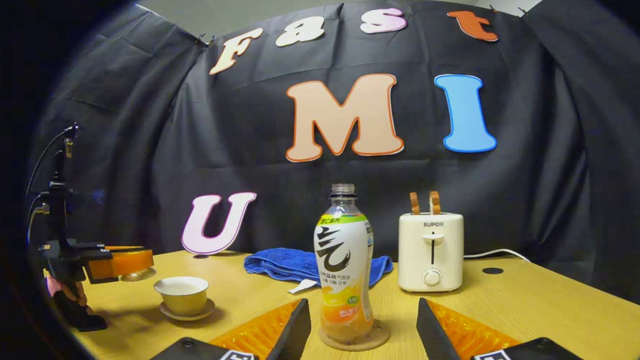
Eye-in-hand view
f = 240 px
Point 357,132 sits seventy-four centimetres from the camera.
Of point 437,186 and point 387,51, the one nearer the lens is point 437,186.
Point 472,128 is at a depth of fifty-nine centimetres.
The distance between the lens and point 543,169 is forty-six centimetres.
Comparing point 372,220 with point 199,71, the object at greater depth is point 199,71.
